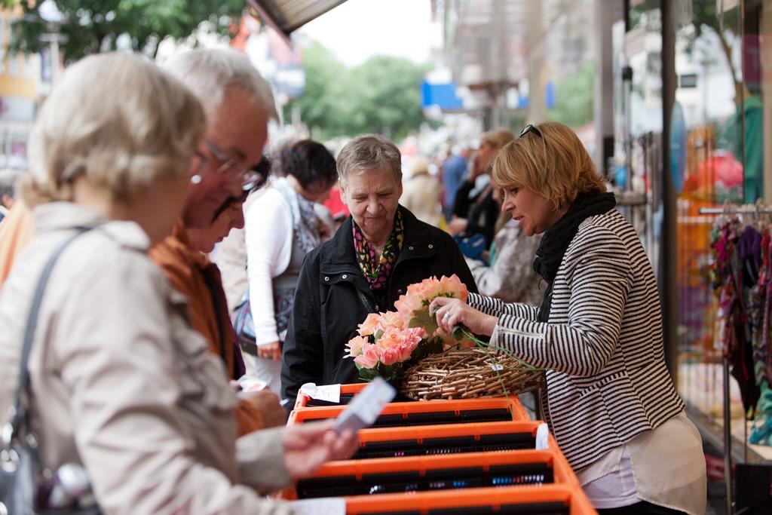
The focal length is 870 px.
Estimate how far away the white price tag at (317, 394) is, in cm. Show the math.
Edges: (299, 391), (340, 394)
Actual span ≈ 14.1 cm
Apparent span = √((340 − 299)² + (394 − 391)²) = 41 px
Depth = focal length × actual span / apparent span = 870 × 14.1 / 41 = 299.2 cm
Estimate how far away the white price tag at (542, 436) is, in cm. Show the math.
Edges: (543, 422), (542, 450)
Actual span ≈ 7.2 cm
Apparent span = √((543 − 542)² + (450 − 422)²) = 28 px
Depth = focal length × actual span / apparent span = 870 × 7.2 / 28 = 223.7 cm
